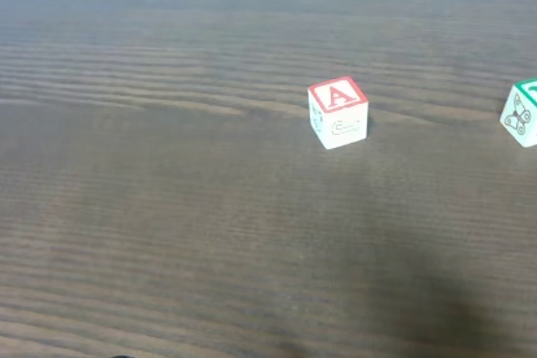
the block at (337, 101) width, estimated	0.039m
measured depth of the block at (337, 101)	0.258m
